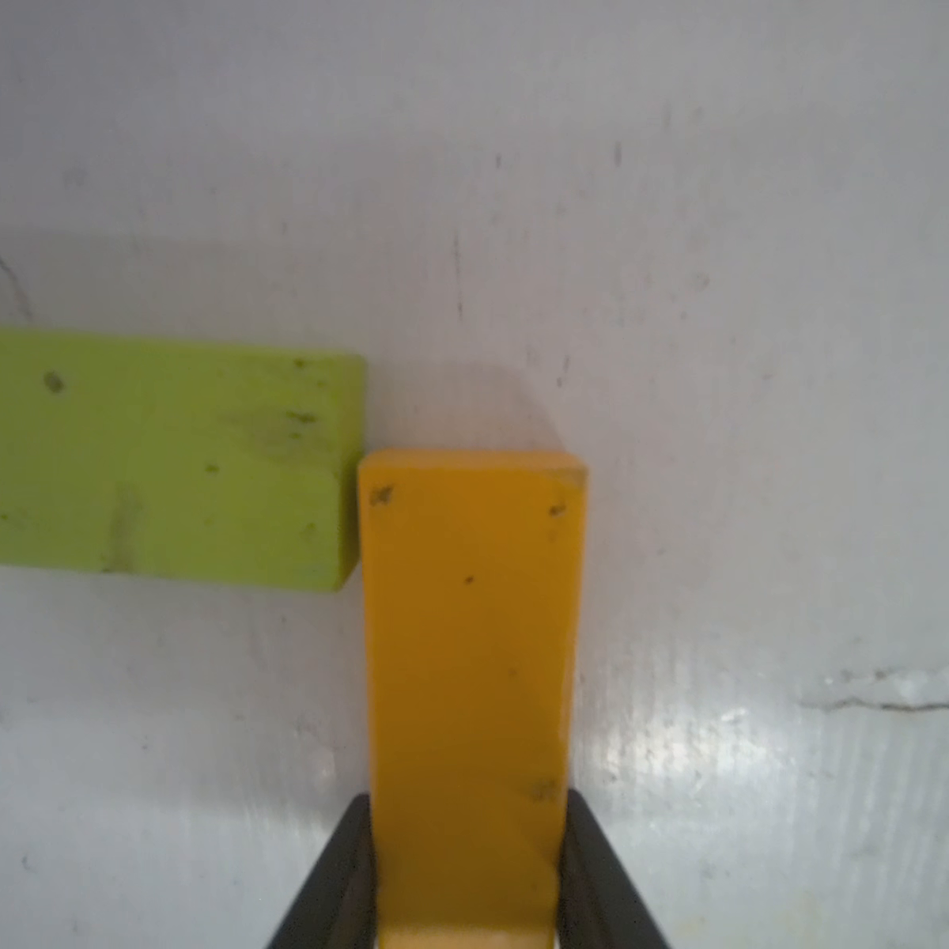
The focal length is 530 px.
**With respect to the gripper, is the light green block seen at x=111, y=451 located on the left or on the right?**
left

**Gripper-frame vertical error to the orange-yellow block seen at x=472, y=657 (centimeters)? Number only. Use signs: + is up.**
3.8

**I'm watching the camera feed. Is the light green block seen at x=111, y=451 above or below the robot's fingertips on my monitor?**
above

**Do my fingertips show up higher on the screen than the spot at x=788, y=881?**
yes

